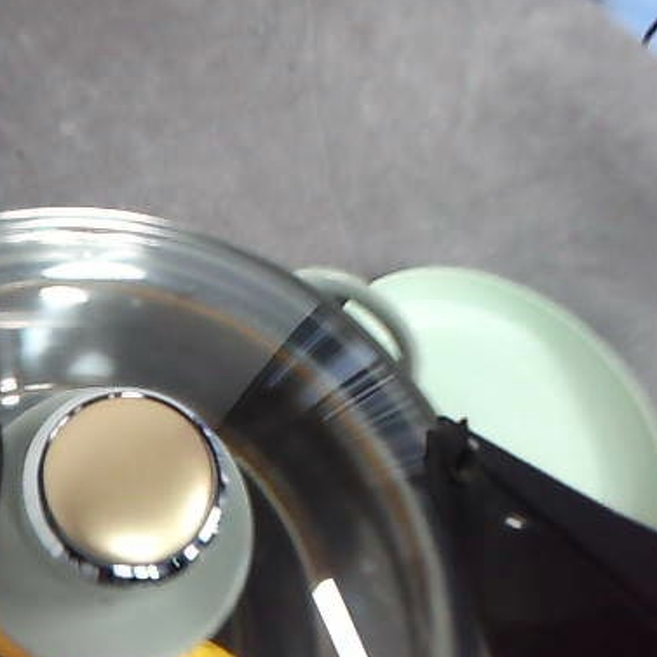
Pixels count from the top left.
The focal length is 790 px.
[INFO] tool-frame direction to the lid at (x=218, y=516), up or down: Down.
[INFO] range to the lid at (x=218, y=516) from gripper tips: 0.056 metres.
